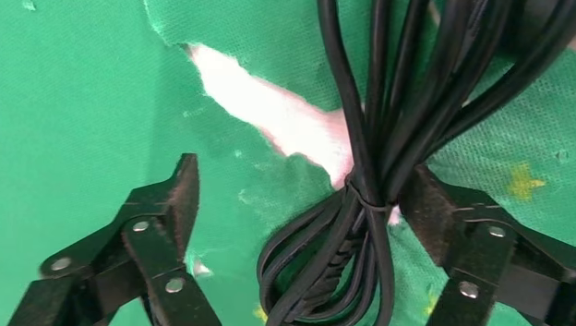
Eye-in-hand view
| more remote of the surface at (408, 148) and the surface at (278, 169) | the surface at (278, 169) |
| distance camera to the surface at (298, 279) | 16.1 cm |
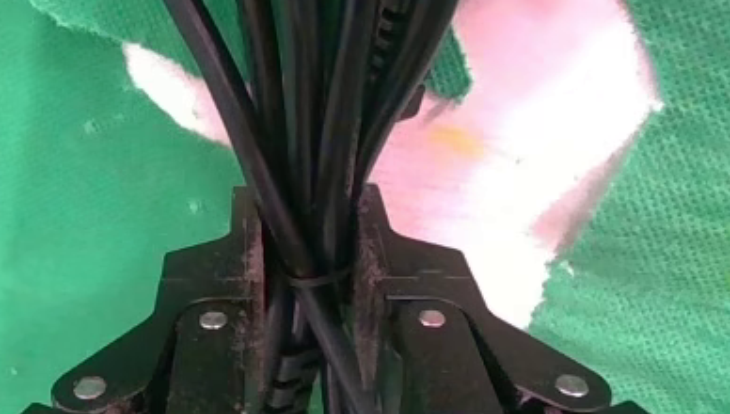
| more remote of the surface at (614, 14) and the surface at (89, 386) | the surface at (614, 14) |
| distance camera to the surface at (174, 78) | 15.2 cm |
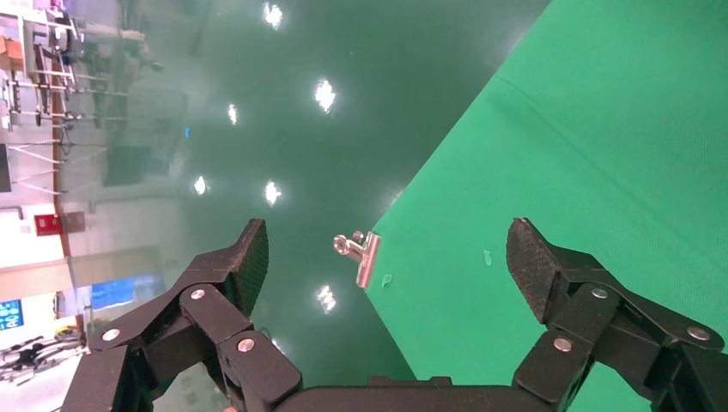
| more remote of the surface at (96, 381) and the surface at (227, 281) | the surface at (227, 281) |
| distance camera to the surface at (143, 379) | 9.3 cm |
